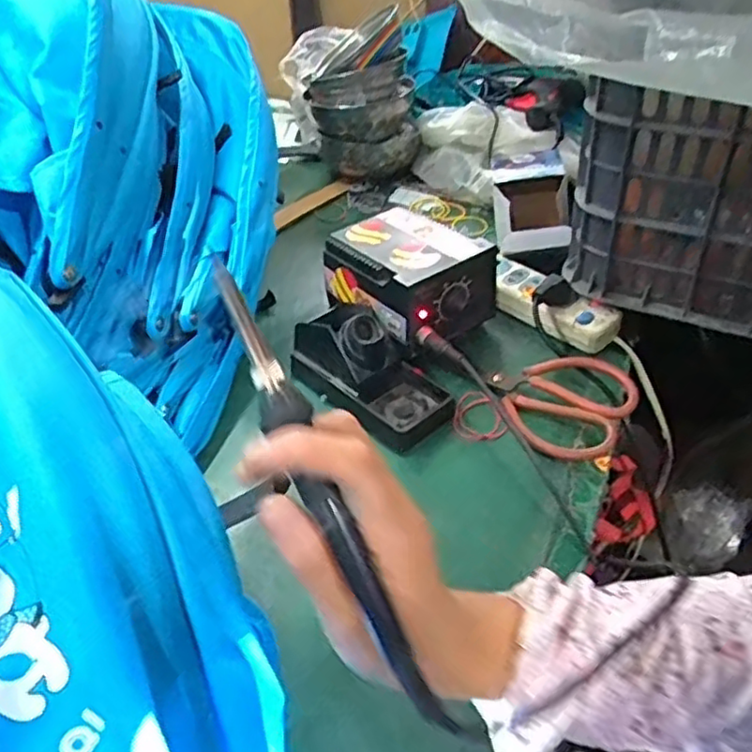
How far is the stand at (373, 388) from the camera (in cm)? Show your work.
Endpoints: (299, 323), (414, 447)
True size ≈ 15.4 cm
Size in pixels = sqrt((414 - 299)^2 + (447 - 323)^2) = 169 px
Focal length ≈ 680 px
Depth = focal length * true size / size in pixels = 680 * 15.4 / 169 = 62.0 cm
